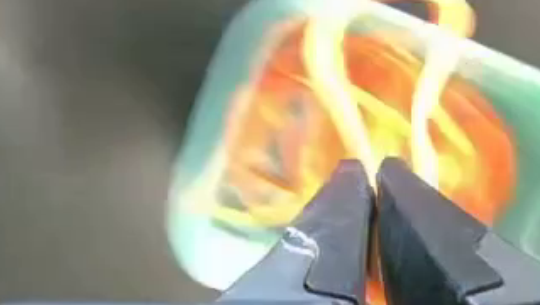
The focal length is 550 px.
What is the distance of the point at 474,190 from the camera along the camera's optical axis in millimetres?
233

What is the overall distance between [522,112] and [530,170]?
0.100 ft

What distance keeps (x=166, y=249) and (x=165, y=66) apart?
78 millimetres

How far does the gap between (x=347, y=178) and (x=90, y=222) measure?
0.554 ft

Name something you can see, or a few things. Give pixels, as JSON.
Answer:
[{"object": "thin orange rubber band", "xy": [385, 63]}]

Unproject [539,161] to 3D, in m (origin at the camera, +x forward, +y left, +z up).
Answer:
(0.232, -0.118, -0.004)

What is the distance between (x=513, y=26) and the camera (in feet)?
0.82

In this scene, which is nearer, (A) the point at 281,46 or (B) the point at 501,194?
(A) the point at 281,46

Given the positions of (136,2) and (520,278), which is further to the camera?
(136,2)

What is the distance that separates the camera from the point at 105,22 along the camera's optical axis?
220mm

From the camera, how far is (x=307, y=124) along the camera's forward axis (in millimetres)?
215

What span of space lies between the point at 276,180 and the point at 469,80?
0.286 ft

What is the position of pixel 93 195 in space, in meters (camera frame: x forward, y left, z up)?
(0.236, 0.071, -0.017)

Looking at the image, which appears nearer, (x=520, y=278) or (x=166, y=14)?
(x=520, y=278)

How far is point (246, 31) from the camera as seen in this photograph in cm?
22.1

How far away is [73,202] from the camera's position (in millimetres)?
235

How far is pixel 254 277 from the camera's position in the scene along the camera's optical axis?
0.214ft

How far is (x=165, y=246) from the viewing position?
246 millimetres
